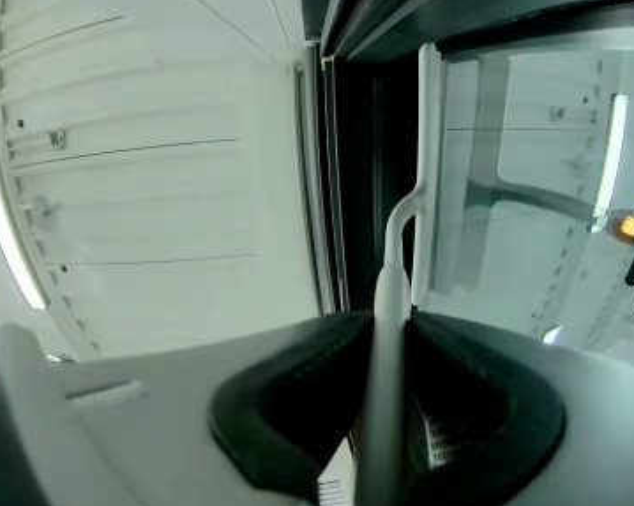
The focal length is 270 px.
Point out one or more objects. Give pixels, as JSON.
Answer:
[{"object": "white shaft", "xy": [385, 323]}, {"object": "blade", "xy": [426, 154]}]

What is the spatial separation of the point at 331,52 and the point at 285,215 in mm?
1071

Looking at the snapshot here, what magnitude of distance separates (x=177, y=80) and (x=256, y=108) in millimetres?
595

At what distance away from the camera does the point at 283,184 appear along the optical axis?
4.014 ft

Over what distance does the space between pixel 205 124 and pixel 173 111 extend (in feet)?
0.629

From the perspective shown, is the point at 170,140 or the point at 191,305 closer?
the point at 170,140

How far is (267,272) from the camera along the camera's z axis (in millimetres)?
1825

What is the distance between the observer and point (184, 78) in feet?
3.913

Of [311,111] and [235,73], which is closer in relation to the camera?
[311,111]

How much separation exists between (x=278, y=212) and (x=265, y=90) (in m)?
0.568

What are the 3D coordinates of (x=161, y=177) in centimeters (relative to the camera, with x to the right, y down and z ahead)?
(-90.7, -38.5, 147.4)

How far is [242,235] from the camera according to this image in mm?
1677

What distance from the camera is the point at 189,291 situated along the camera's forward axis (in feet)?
6.276

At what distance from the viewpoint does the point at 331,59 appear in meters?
0.301

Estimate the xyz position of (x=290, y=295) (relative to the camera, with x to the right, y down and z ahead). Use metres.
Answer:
(-0.180, 0.286, 1.900)

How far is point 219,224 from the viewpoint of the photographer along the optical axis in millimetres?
1638

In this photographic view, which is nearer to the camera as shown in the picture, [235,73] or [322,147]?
[322,147]

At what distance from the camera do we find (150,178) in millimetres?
1478
